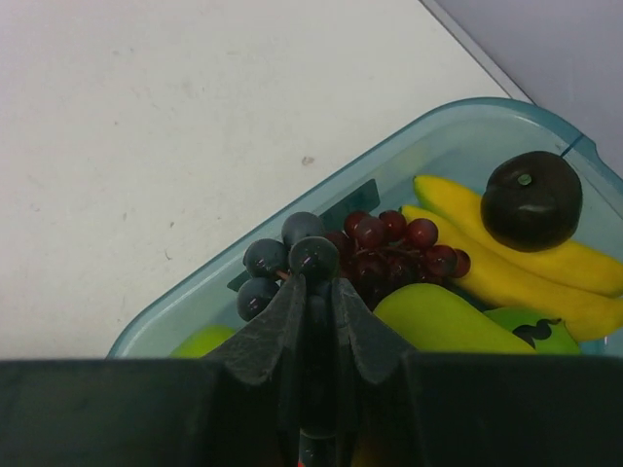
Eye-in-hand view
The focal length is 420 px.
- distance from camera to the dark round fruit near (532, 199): 25.5 centimeters
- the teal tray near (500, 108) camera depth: 28.6 centimeters
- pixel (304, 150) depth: 38.1 centimeters
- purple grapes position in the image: (291, 255)
